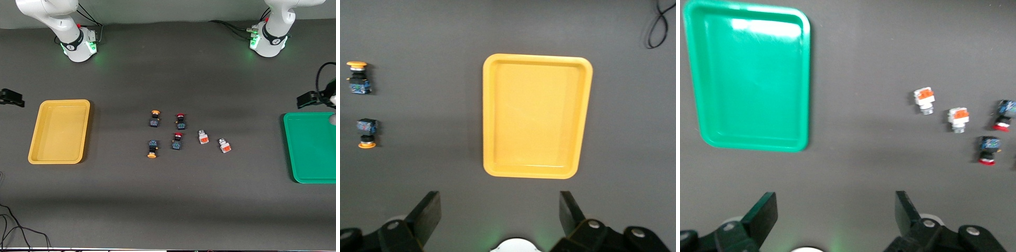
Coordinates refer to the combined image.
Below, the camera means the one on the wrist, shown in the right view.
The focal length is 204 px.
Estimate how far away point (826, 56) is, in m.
0.483
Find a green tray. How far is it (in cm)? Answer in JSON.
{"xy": [749, 78], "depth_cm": 49.3}
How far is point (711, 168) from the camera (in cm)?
56.5
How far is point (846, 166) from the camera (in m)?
0.570
